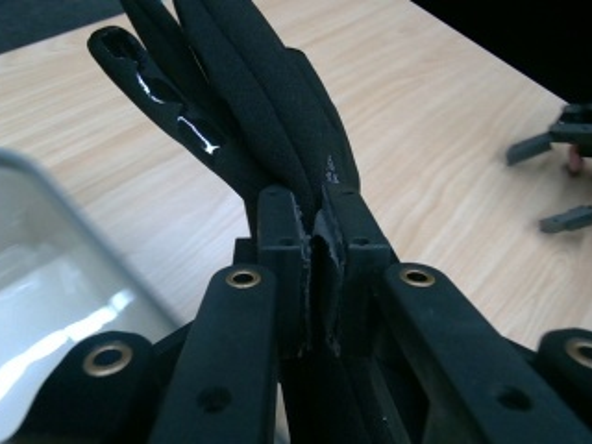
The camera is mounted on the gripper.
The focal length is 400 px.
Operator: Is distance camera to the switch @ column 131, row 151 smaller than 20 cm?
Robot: I can't tell, because I don't see any switch.
Operator: Pixel column 135, row 61 is how far from the glove @ column 274, row 139?
Robot: 4.4 cm
Operator: Is pixel column 36, row 332 less than 60 cm from the camera?
Robot: Yes
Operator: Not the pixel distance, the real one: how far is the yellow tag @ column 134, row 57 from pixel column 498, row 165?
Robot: I can't tell, because I don't see any yellow tag.
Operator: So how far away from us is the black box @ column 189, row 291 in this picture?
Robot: This image doesn't seem to have a black box in it.
